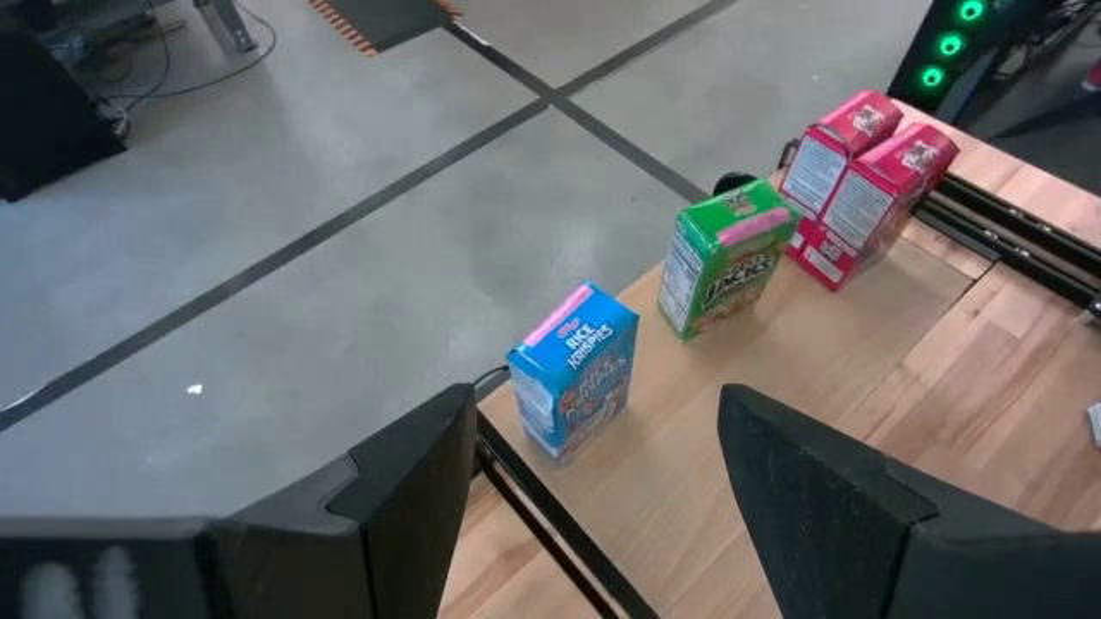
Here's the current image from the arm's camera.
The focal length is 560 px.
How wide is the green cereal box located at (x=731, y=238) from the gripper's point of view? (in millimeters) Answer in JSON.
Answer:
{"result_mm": 115}
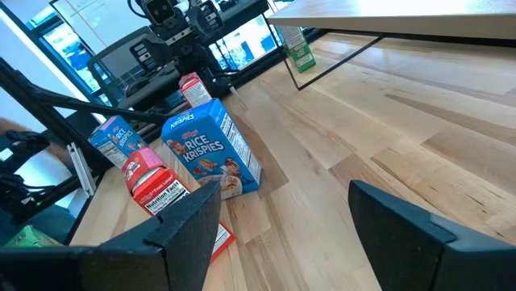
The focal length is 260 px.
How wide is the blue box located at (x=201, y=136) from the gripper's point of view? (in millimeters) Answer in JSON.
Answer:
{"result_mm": 79}
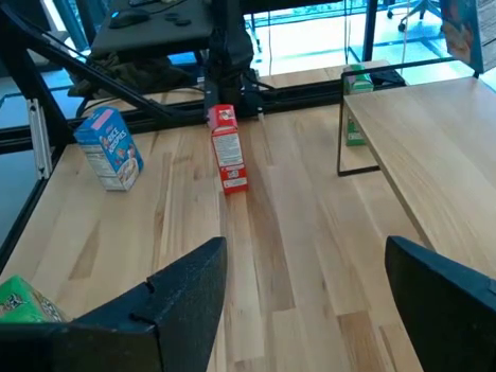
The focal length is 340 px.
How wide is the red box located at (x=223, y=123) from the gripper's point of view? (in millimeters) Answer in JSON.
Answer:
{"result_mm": 38}
